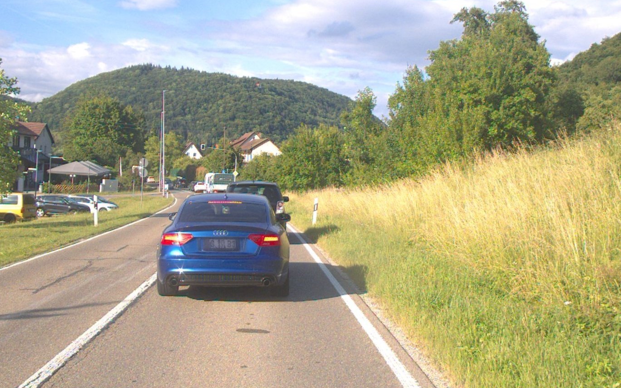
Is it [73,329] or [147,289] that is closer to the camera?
[73,329]

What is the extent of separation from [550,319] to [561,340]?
43.8 inches

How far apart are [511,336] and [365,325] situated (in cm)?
210

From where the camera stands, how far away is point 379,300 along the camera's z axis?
10125 mm

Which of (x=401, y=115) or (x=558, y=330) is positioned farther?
(x=401, y=115)

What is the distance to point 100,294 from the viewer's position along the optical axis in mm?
10074

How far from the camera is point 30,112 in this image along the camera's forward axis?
96.3ft

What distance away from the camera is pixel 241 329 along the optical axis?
784 cm

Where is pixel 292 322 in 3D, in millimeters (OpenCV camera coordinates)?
(-204, 1388, 8348)

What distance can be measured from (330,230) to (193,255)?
12.0 m

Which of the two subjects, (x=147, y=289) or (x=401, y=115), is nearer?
(x=147, y=289)

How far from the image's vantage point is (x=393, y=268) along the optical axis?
12.1 meters

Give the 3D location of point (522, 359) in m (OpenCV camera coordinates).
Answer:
(1.65, 1.23, 5.77)

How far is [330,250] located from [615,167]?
20.5 ft

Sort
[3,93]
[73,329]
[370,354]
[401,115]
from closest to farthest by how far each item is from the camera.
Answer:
[370,354] < [73,329] < [3,93] < [401,115]

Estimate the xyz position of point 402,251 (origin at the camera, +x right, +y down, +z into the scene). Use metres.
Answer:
(1.90, 1.14, 15.25)

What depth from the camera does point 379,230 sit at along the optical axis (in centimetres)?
2036

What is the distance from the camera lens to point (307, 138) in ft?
222

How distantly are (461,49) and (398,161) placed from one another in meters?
11.3

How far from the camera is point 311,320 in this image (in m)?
8.46

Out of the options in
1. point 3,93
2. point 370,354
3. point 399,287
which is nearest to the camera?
point 370,354

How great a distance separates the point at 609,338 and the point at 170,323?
14.8ft

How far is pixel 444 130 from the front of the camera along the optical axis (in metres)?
27.2
